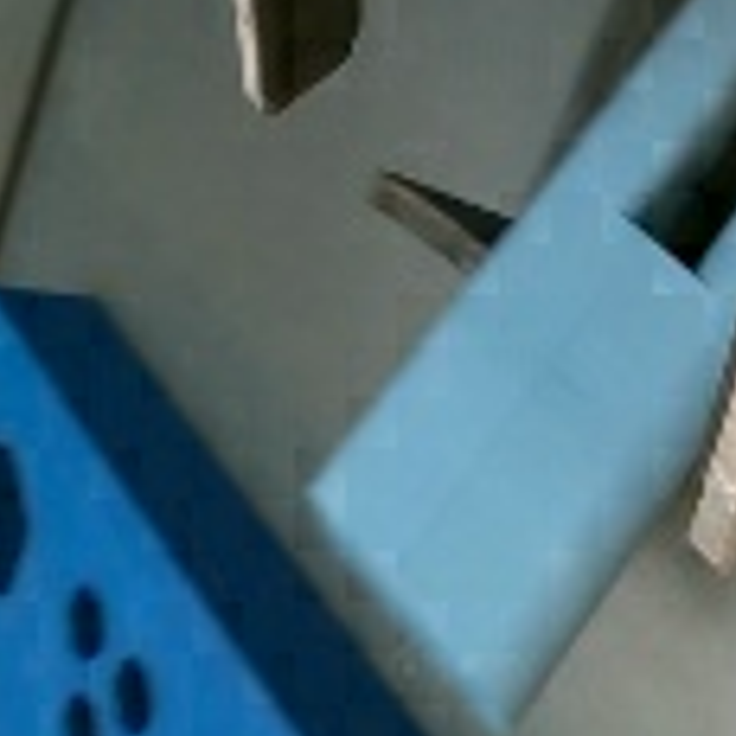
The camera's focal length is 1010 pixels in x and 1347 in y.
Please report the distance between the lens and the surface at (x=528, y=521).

approximately 7.2 in

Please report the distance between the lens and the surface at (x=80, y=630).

approximately 13.0 in

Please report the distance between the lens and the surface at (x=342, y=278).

approximately 13.0 in

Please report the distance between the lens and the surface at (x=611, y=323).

approximately 7.7 in

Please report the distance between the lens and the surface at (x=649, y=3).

approximately 10.5 in

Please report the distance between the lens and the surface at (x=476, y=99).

approximately 11.9 in

